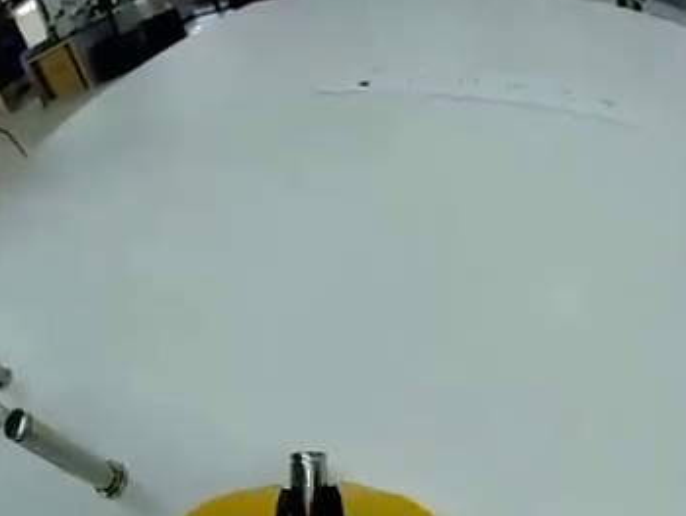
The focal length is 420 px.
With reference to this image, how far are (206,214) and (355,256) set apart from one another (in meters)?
0.111

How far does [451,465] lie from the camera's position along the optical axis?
13.0 cm

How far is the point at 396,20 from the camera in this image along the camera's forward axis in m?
0.559

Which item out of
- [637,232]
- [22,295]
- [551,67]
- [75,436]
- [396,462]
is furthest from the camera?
[551,67]

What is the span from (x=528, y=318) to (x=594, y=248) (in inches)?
2.56

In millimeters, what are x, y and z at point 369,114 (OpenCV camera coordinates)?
(23, -116, 323)

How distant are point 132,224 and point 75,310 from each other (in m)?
0.080

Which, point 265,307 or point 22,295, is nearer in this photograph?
point 265,307

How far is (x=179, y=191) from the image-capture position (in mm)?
290

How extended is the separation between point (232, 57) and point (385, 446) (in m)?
0.571

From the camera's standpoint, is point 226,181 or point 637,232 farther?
point 226,181

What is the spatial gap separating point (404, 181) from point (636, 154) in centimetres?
18.5

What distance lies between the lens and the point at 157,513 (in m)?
0.127

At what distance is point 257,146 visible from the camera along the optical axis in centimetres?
31.5

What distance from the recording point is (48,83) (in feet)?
12.005

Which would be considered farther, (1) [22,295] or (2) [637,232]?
(1) [22,295]

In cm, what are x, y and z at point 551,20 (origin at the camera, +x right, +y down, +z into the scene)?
(34.2, -38.6, 52.6)

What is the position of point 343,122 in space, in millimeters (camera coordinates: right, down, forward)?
(3, -108, 320)

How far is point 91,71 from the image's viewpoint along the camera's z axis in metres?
3.898

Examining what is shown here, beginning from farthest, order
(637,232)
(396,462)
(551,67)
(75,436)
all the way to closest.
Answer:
(551,67) → (637,232) → (75,436) → (396,462)

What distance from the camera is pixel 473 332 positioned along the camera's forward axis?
0.551 feet

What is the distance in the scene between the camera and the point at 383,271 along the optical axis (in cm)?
20.0

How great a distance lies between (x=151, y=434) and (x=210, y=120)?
0.311m
